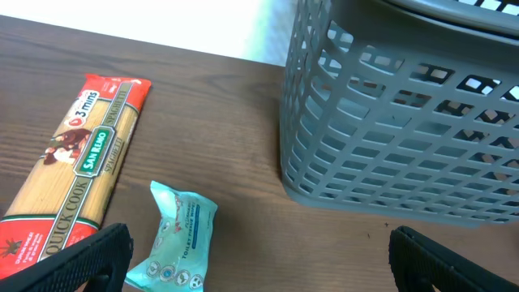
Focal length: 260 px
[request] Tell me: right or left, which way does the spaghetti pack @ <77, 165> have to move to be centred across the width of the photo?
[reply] Right.
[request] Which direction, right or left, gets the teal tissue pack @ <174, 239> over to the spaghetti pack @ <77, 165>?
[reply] Left.
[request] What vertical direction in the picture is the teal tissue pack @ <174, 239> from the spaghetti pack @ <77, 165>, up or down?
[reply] Down.
